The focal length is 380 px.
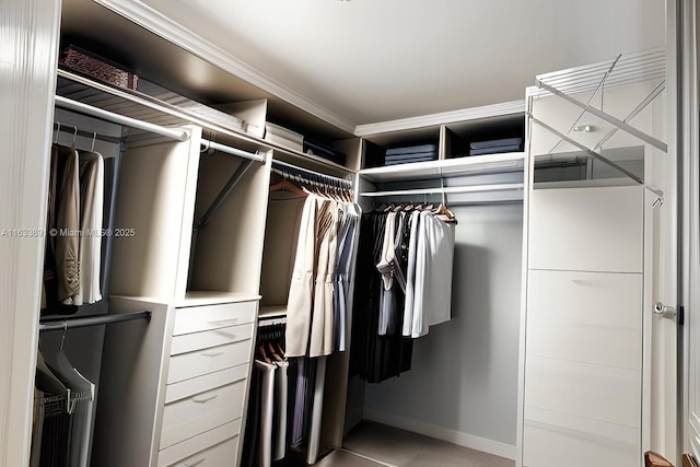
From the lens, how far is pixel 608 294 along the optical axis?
1.58 m

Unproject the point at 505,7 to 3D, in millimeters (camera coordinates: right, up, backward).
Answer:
(575, 836, -1419)

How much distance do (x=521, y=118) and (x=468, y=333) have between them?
1.51 m

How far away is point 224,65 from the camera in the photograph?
6.12ft

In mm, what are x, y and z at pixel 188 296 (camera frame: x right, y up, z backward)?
(-796, -313, -1896)

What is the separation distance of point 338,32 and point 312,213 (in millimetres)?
927

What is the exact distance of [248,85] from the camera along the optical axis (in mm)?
2043

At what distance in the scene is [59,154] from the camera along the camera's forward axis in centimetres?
145

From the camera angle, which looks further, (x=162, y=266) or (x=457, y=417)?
(x=457, y=417)

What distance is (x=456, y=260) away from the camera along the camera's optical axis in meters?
2.88

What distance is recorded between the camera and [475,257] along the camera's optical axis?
9.24 feet

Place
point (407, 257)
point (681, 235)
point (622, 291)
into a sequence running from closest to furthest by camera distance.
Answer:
point (681, 235) → point (622, 291) → point (407, 257)

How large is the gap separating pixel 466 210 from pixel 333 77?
4.62 ft

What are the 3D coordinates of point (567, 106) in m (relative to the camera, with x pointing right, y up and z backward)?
(0.91, 0.53, -1.61)

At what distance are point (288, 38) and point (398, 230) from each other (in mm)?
1247

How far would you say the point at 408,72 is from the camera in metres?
1.98

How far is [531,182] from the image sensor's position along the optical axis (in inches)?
72.0

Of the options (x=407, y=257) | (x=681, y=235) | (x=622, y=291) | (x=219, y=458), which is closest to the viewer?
(x=681, y=235)

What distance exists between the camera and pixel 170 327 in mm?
1639

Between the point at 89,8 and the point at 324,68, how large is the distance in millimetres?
1008

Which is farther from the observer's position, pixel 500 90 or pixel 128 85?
pixel 500 90

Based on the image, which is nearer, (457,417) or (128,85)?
(128,85)

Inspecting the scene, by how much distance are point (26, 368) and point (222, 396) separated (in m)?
1.08
